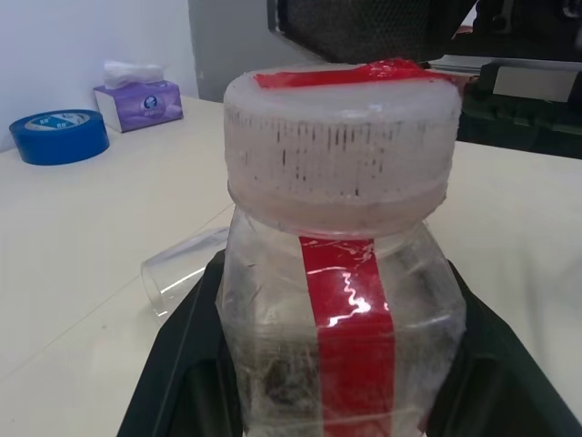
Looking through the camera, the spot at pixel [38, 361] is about 25.4 centimeters away.
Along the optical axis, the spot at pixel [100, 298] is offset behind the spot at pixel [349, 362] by 25.5 centimeters.
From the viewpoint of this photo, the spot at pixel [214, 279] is 7.2 centimeters away.
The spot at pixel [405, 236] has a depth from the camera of 6.4 centimeters.
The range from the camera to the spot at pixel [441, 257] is 6.9 centimeters.
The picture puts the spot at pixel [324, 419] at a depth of 6.3 centimeters.
